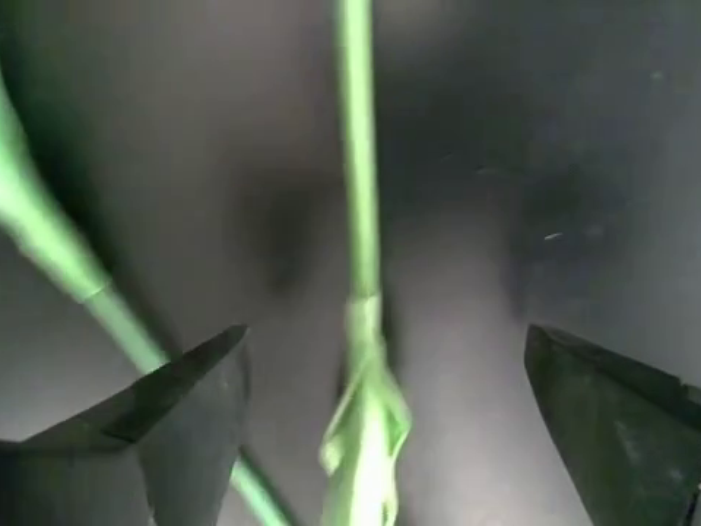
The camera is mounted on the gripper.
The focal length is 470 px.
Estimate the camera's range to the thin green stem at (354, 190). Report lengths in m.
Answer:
0.113
